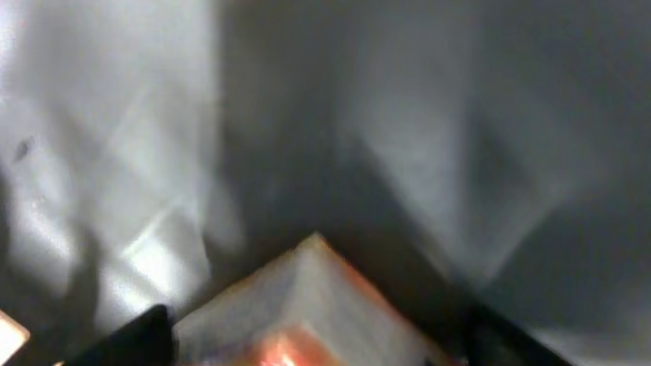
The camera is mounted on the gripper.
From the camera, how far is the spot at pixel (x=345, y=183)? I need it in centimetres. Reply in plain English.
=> The camera is separated from the spot at pixel (x=345, y=183) by 8.5cm.
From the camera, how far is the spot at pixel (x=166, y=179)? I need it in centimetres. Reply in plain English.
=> The camera is separated from the spot at pixel (x=166, y=179) by 9.6cm.
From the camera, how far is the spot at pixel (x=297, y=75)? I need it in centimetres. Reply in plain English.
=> The camera is separated from the spot at pixel (x=297, y=75) by 7.6cm.
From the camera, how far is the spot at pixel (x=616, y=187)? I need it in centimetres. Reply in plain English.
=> The camera is separated from the spot at pixel (x=616, y=187) by 7.2cm.
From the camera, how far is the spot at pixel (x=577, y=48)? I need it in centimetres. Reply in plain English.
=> The camera is separated from the spot at pixel (x=577, y=48) by 6.3cm.
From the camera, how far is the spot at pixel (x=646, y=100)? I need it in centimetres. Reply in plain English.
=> The camera is separated from the spot at pixel (x=646, y=100) by 6.4cm.
